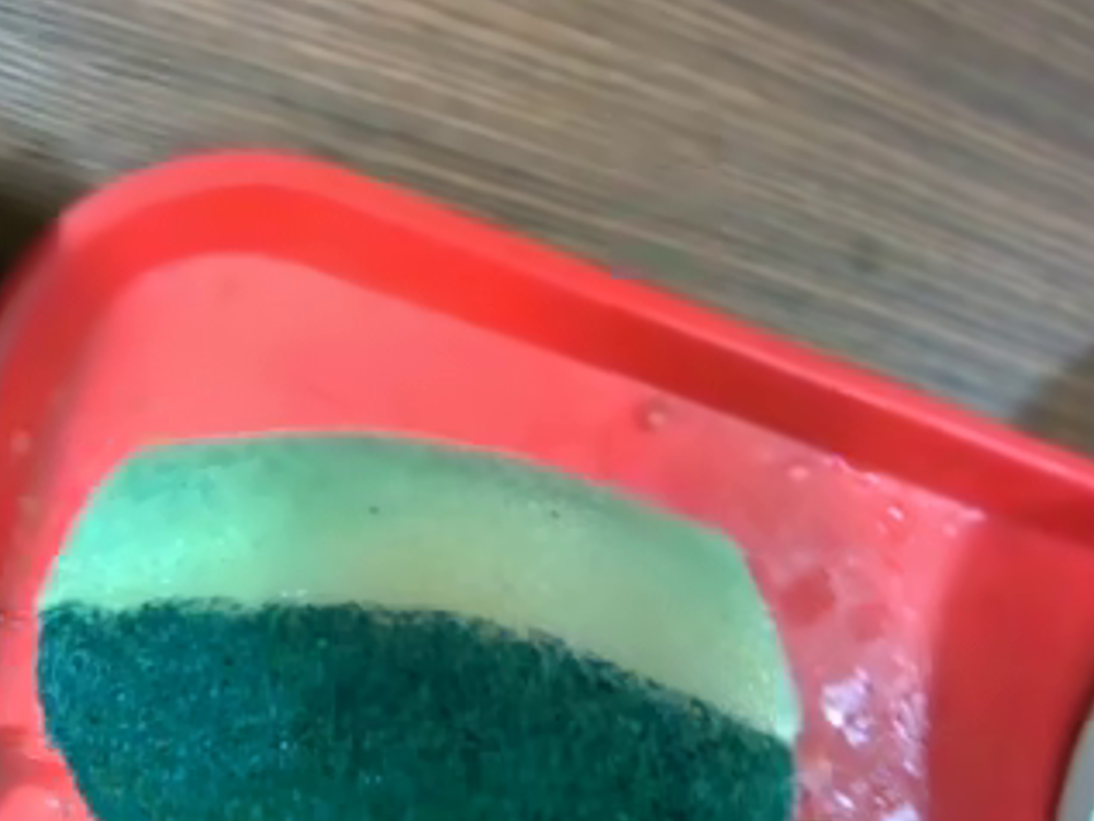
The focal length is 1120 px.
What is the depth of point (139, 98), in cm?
19.2
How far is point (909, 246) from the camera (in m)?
0.226
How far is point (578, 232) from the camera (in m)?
0.212
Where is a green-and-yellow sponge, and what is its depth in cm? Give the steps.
Position in the image: (408, 695)
Endpoints: (78, 785), (792, 780)
Size in the image = sqrt((792 - 78)^2 + (785 - 780)^2) = 714 px
Actual size: about 5.2 cm
Depth = focal length * actual size / size in the image = 1120 * 5.2 / 714 = 8.2 cm
